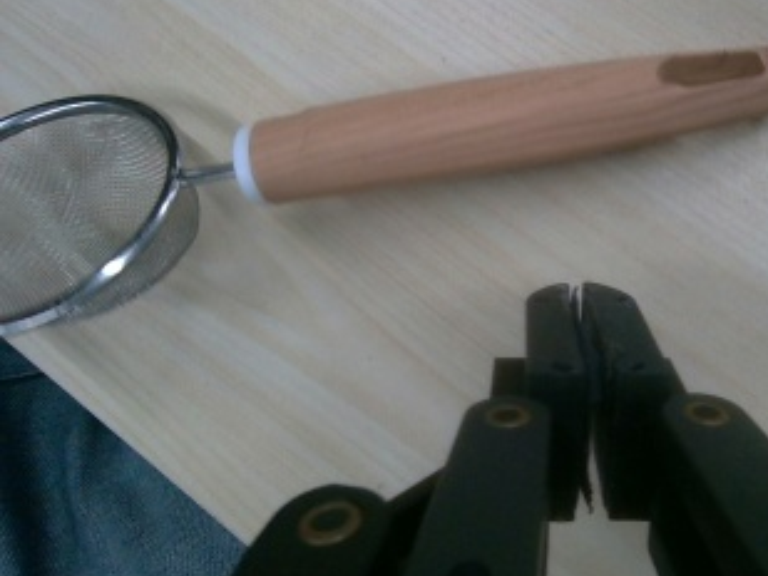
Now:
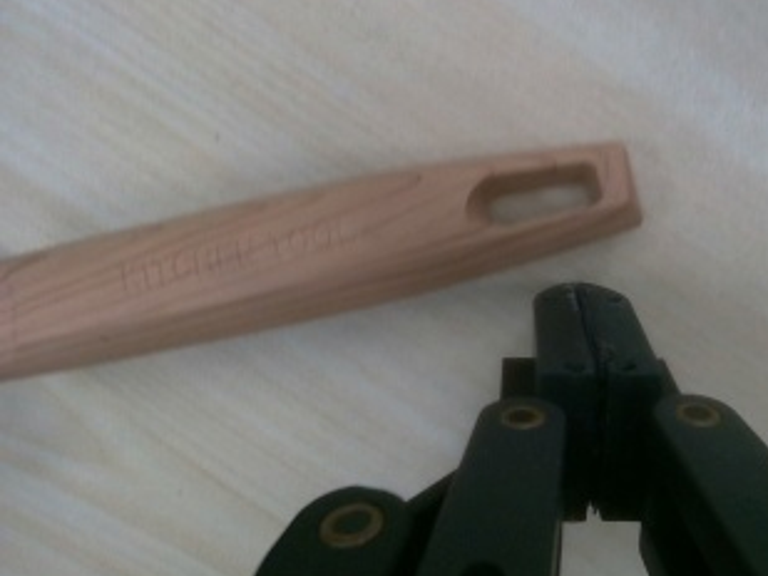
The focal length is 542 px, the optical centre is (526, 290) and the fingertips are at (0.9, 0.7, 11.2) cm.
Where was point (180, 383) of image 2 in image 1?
[383, 259]
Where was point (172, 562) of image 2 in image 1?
[354, 424]
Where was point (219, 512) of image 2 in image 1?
[402, 377]
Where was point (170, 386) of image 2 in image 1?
[374, 261]
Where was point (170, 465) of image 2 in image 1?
[365, 332]
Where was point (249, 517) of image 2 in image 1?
[427, 383]
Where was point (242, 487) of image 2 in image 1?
[425, 354]
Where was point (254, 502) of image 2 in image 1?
[433, 369]
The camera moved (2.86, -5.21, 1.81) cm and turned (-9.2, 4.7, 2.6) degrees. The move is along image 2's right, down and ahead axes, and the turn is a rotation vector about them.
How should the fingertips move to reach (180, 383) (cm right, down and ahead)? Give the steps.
Match in image 1: (383, 259)
Lens distortion: small
Without the rotation = (383, 259) rotated by (9.2, -4.7, -2.6) degrees = (327, 176)
Parallax in y = 176 - 383 = -207 px
Pixels from centre = 176 - 290 = -114 px
Depth = (focal length × move down - pixels from centre × move ahead) / parallax = (542 × (-5.21) - (-114) × 1.81) / (-207) = (-2823.82 - (-206.34)) / (-207) = -2617.48 / (-207) = 12.6 cm
Right of the camera = (x - centre x) × depth / focal length = (180 - 526) × 12.6 / 542 = -8.0 cm
Down from the camera = (y - centre y) × depth / focal length = (383 - 290) × 12.6 / 542 = 2.2 cm
Offset = (right, down, depth) - fingertips = (-8.0, 2.2, 12.6) - (0.9, 0.7, 11.2) = (-8.9, 1.5, 1.4) cm
Between the fingers? no
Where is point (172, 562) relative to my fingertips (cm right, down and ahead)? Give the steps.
Match in image 1: (354, 424)
Lens distortion: small
Without the rotation = (354, 424) rotated by (9.2, -4.7, -2.6) degrees = (314, 346)
Parallax in y = 346 - 562 = -216 px
Pixels from centre = 346 - 290 = 56 px
Depth = (focal length × move down - pixels from centre × move ahead) / parallax = (542 × (-5.21) - 56 × 1.81) / (-216) = (-2823.82 - 101.36) / (-216) = -2925.18 / (-216) = 13.5 cm
Right of the camera = (x - centre x) × depth / focal length = (172 - 526) × 13.5 / 542 = -8.8 cm
Down from the camera = (y - centre y) × depth / focal length = (562 - 290) × 13.5 / 542 = 6.8 cm
Offset = (right, down, depth) - fingertips = (-8.8, 6.8, 13.5) - (0.9, 0.7, 11.2) = (-9.7, 6.1, 2.3) cm
Between the fingers? no
